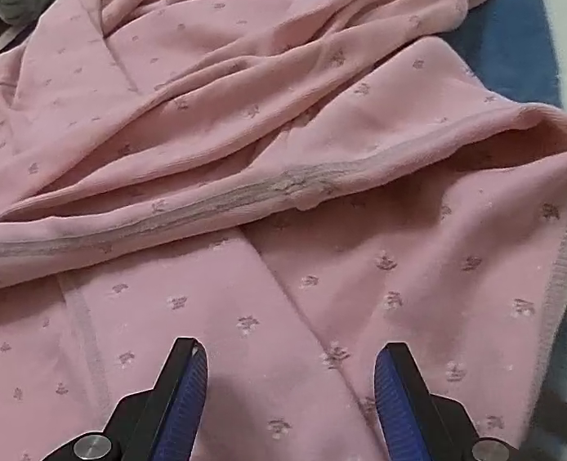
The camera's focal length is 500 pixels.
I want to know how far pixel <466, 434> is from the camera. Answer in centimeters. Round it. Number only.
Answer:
8
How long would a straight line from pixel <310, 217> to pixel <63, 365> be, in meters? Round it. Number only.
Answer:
0.10
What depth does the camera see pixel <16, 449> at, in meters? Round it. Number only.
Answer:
0.15
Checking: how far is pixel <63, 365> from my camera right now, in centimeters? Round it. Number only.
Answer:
16
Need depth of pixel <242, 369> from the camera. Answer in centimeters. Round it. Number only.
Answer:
14
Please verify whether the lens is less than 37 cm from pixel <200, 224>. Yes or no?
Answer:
yes
